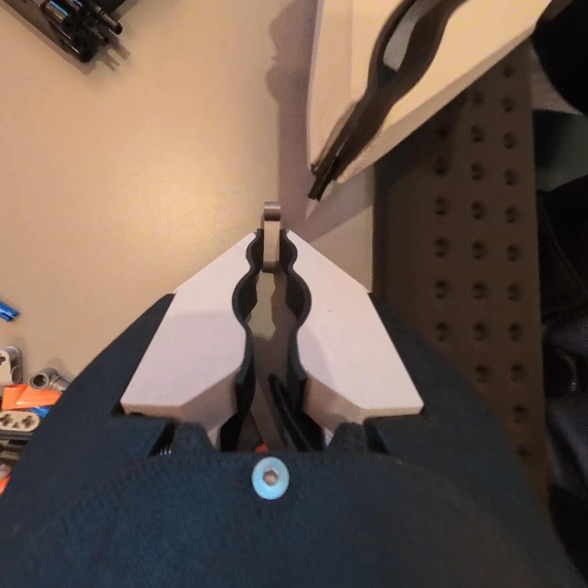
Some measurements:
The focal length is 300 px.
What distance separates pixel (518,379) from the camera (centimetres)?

Roughly 17.7 cm

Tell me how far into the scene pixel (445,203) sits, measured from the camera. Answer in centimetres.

Roughly 16.2 cm

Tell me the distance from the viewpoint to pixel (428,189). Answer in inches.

Roughly 6.3 in

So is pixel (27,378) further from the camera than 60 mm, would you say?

Yes

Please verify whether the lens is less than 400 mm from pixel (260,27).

Yes

